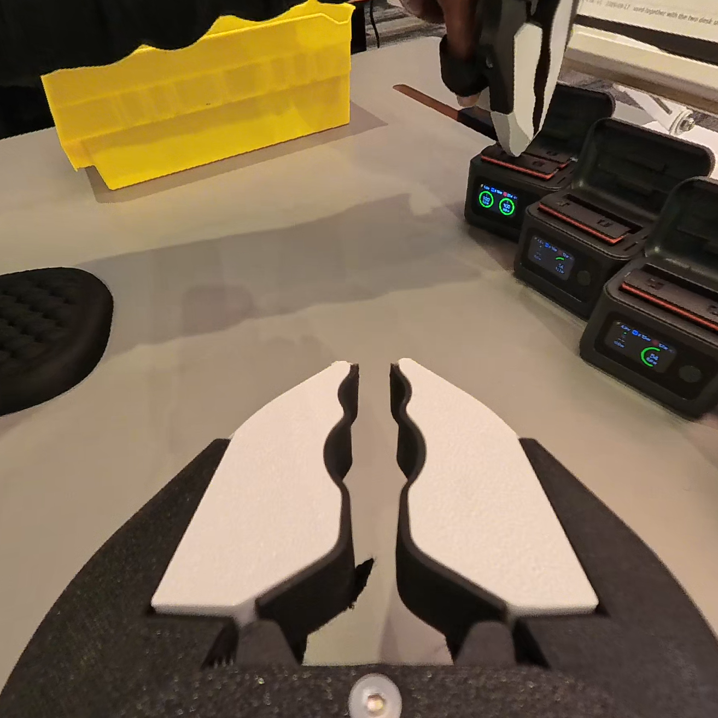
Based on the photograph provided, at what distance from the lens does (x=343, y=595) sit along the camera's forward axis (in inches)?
2.89

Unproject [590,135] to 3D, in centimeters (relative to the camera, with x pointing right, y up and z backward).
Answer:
(14.8, 13.8, -28.7)

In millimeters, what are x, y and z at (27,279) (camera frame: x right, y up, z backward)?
(-234, 52, -330)

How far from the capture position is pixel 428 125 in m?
0.514

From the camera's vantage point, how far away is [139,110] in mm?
424

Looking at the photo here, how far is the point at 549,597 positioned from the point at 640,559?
0.059ft

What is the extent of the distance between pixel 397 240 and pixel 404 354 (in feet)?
0.415

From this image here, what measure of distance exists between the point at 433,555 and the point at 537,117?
1.024 feet

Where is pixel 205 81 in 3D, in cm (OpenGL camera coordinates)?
(-13.8, 24.8, -43.4)

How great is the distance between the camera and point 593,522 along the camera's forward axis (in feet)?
0.236

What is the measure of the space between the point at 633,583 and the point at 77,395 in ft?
0.984

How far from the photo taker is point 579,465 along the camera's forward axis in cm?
21.4

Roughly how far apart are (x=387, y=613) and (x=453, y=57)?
0.976ft

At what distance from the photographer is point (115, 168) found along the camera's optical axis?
0.445 meters

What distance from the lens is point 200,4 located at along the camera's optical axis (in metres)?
0.231

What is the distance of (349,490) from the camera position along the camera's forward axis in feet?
0.703

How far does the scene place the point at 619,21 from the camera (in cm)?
31.3
